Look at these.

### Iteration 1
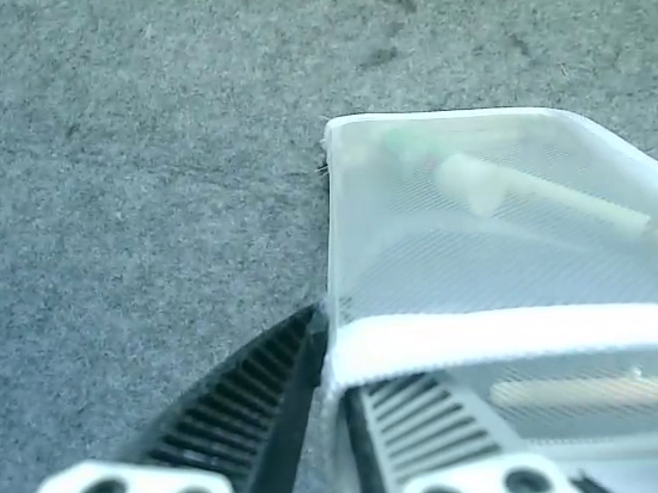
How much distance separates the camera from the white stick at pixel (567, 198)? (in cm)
24.0 cm
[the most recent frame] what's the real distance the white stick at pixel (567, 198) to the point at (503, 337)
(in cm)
15.4 cm
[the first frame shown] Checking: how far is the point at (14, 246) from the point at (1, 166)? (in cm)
4.3 cm

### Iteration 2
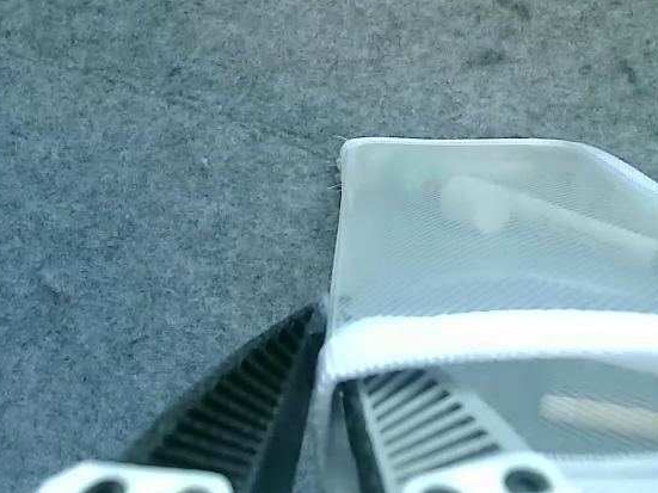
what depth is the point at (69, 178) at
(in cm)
28.9 cm
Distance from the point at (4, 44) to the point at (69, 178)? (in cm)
8.7 cm
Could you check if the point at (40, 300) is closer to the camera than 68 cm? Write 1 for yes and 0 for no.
1

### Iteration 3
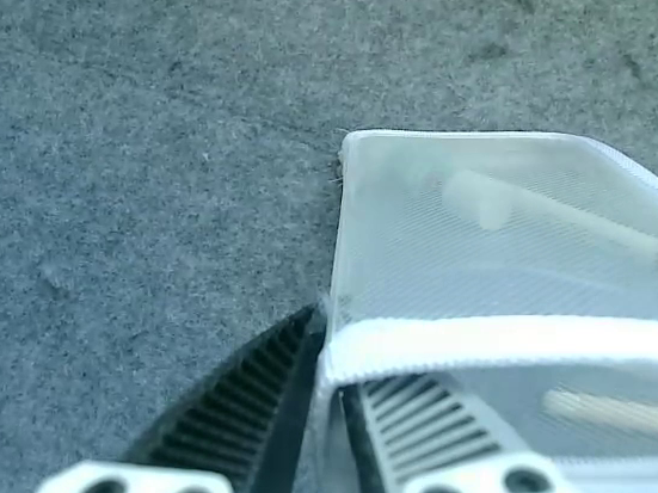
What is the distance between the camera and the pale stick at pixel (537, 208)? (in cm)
24.6 cm

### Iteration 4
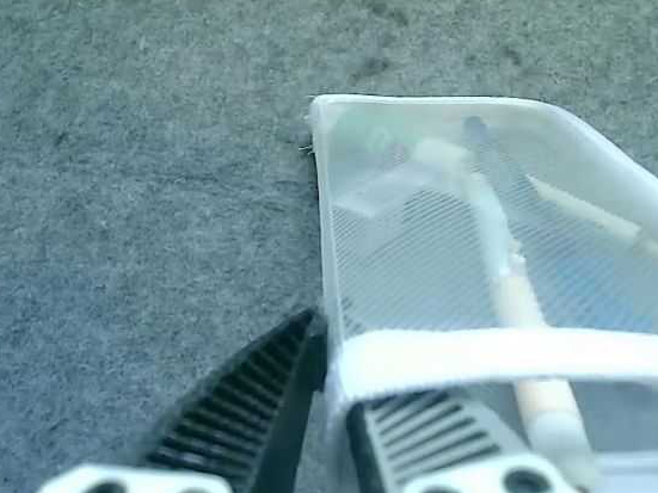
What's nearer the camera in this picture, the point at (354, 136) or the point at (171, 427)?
the point at (171, 427)
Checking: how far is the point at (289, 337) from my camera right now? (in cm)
12.0 cm
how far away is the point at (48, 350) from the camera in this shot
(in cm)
27.1 cm
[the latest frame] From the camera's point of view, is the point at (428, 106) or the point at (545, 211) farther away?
the point at (428, 106)
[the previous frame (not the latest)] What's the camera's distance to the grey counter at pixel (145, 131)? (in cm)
27.8 cm
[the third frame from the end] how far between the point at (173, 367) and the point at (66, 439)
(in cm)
6.4 cm
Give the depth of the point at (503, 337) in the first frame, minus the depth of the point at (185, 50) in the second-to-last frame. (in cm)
-17.0 cm
